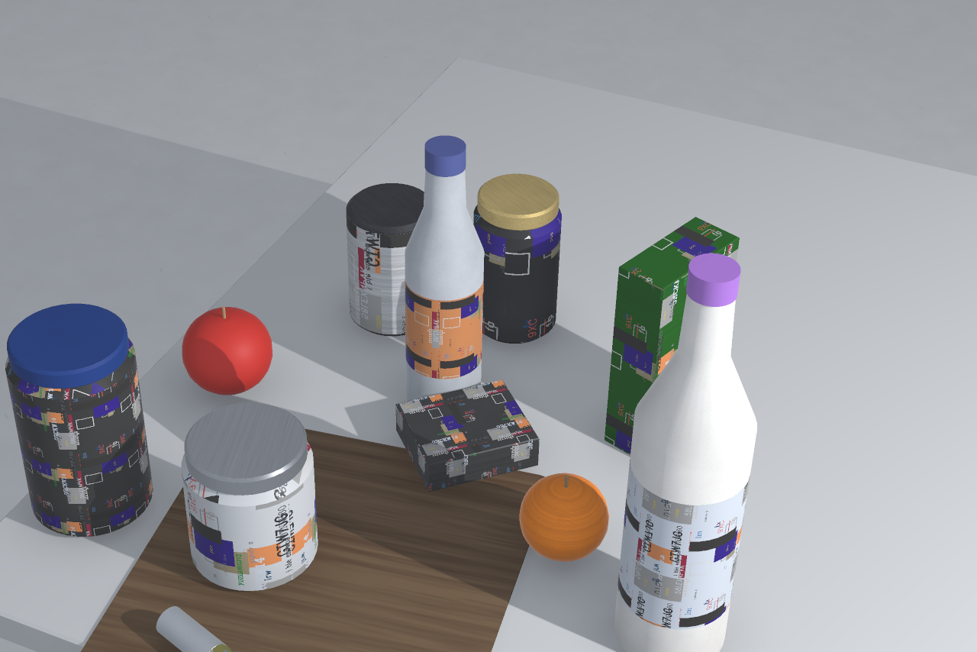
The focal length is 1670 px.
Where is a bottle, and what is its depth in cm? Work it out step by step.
Location: (688, 480)
Endpoints: (631, 448), (752, 460)
Size in the image = √((752 − 631)² + (460 − 448)²) = 122 px
True size ≈ 7.4 cm
Depth = focal length × true size / size in the image = 1670 × 7.4 / 122 = 101.3 cm
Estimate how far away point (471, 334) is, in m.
1.281
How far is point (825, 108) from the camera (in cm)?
306.2
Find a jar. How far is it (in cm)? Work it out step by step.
Location: (79, 419)
Endpoints: (62, 305), (93, 535)
Size in the image = √((93 − 62)² + (535 − 305)²) = 232 px
True size ≈ 16.7 cm
Depth = focal length × true size / size in the image = 1670 × 16.7 / 232 = 120.2 cm
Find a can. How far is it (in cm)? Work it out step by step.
Location: (380, 254)
Endpoints: (367, 330), (388, 183)
Size in the image = √((388 − 367)² + (330 − 183)²) = 148 px
True size ≈ 12.4 cm
Depth = focal length × true size / size in the image = 1670 × 12.4 / 148 = 139.9 cm
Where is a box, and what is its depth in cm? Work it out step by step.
Location: (466, 435)
Endpoints: (406, 449), (526, 420)
Size in the image = √((526 − 406)² + (449 − 420)²) = 123 px
True size ≈ 9.4 cm
Depth = focal length × true size / size in the image = 1670 × 9.4 / 123 = 127.6 cm
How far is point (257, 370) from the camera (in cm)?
131.1
